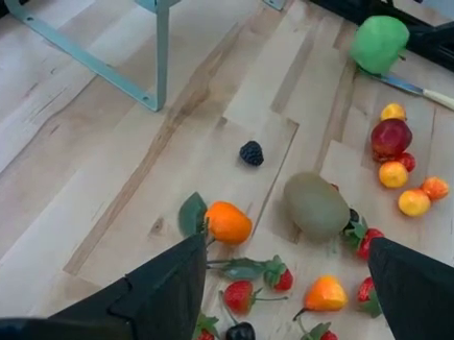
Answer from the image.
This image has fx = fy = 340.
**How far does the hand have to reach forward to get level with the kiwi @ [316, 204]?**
Something like 7.8 in.

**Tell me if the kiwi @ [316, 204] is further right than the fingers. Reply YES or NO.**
YES

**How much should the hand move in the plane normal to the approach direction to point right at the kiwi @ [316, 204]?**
Move 1.7 in to the right and 2.6 in down.

